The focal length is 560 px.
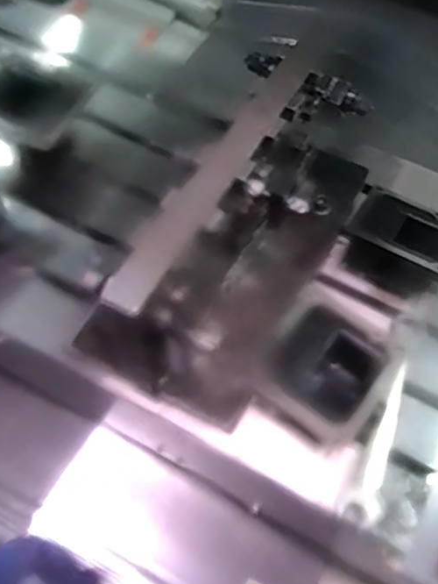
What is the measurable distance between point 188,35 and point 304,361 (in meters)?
1.550

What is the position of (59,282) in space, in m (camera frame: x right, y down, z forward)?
(-0.231, -0.013, 0.826)

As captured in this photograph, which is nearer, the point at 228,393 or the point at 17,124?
the point at 228,393

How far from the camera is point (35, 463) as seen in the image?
40.94 inches

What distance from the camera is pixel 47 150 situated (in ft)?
3.177

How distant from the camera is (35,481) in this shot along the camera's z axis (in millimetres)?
1040

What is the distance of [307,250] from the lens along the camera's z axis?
83.2 centimetres

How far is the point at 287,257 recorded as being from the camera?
2.751 feet

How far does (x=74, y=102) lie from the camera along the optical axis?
0.930 metres

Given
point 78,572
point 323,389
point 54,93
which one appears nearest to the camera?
point 78,572

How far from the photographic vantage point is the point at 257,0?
1.738 m

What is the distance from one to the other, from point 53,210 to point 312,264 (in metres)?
0.483

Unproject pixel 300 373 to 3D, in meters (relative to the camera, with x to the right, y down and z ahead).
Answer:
(0.104, 0.105, 0.714)

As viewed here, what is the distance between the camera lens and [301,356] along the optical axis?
0.714 metres

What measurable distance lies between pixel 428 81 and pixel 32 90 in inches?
46.79

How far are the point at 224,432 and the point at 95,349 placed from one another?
0.679 feet

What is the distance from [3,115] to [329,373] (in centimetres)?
69.2

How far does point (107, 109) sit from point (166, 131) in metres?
0.118

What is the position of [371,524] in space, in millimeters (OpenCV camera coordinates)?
(189, 287, 679)

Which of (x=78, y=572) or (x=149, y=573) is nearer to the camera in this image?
(x=78, y=572)

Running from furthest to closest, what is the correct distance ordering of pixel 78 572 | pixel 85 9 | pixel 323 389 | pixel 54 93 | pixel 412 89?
pixel 85 9
pixel 412 89
pixel 54 93
pixel 323 389
pixel 78 572

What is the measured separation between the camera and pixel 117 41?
6.535 ft

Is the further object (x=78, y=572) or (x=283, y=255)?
(x=283, y=255)
